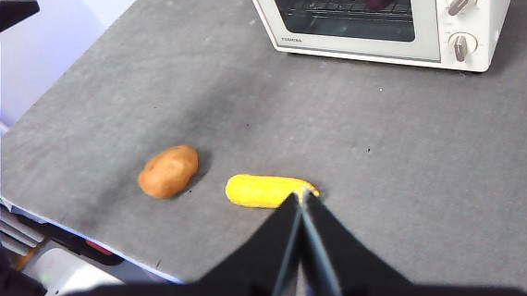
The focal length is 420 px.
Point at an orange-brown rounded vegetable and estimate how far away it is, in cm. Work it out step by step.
Location: (167, 173)
Opposite edges: (158, 153), (180, 190)
Span in pixels = sqrt((180 - 158)^2 + (190 - 153)^2) = 43 px
Physical span ≈ 6.4 cm
Depth = focal length * physical span / span in pixels = 420 * 6.4 / 43 = 62.5 cm
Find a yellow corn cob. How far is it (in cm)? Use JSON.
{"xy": [263, 191], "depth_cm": 55.0}
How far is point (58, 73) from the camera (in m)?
1.573
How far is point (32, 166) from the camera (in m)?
0.777
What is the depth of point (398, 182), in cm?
54.2
